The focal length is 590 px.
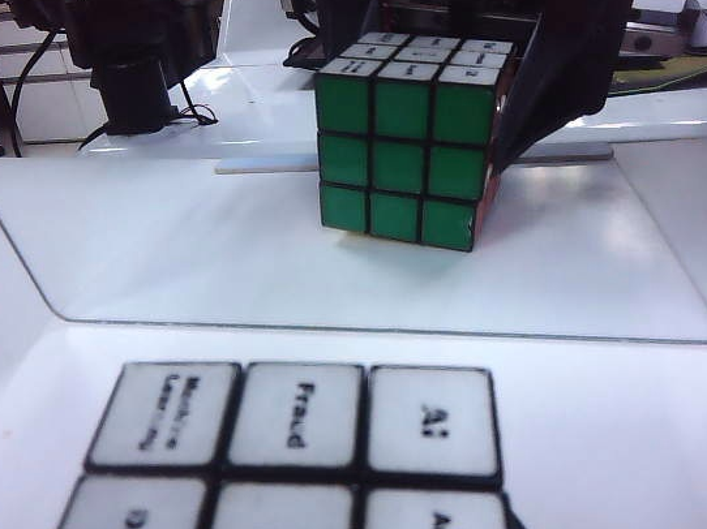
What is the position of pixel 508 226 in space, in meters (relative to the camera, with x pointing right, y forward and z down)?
(0.049, 0.188, -0.012)

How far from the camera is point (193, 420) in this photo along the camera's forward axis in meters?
0.085

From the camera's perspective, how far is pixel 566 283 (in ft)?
0.546

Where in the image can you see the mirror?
(201, 258)

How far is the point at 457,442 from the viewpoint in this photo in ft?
0.266

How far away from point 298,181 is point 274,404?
148 millimetres

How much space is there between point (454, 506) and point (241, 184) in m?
0.177

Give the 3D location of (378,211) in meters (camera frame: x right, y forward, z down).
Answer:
(0.008, 0.189, -0.017)

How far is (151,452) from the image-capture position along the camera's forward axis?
8.1 centimetres

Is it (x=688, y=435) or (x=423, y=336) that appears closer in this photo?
(x=688, y=435)

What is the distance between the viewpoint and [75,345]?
183mm

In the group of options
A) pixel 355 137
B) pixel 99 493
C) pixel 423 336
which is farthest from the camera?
pixel 355 137

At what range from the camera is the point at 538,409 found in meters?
0.142

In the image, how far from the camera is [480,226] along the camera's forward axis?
0.613 ft

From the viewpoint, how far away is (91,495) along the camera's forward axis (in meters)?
0.077

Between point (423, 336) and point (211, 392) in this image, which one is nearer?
point (211, 392)

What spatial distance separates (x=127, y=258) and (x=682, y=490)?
0.581 ft

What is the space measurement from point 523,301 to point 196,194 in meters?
0.132
